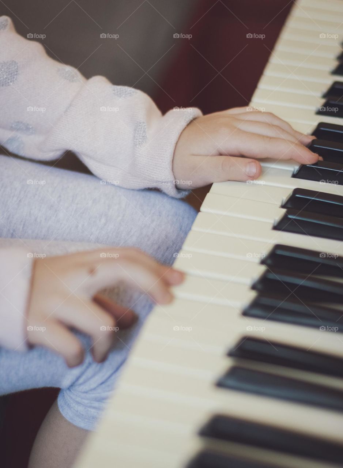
<question>What's the range from the camera to the white piano key at <218, 267>?
[A] 1212 mm
[B] 654 mm
[C] 353 mm
[D] 190 mm</question>
<answer>C</answer>
